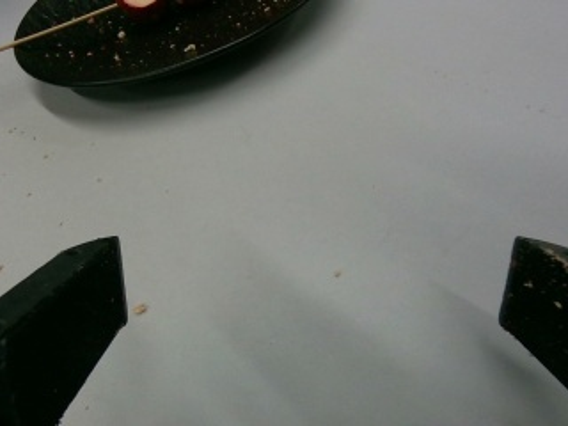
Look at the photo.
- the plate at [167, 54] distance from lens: 201 millimeters
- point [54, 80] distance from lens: 193 millimeters
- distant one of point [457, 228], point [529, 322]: point [457, 228]
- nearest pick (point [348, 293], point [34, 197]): point [348, 293]
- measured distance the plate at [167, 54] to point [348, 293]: 157 millimeters
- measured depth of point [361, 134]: 161 millimeters
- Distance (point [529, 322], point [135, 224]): 136 millimeters
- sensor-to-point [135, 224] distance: 157 millimeters
